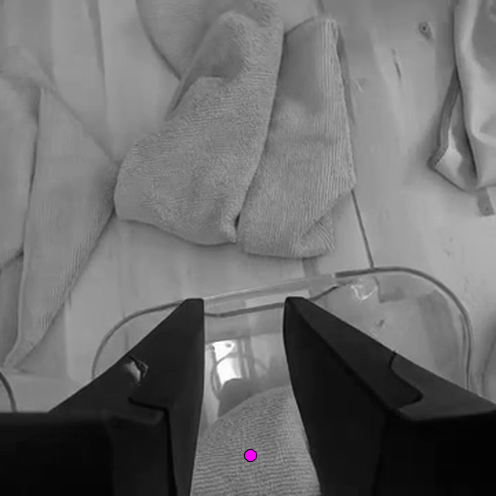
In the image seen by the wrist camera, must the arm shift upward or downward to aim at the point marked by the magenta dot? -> Down.
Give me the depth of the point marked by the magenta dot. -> 0.227 metres.
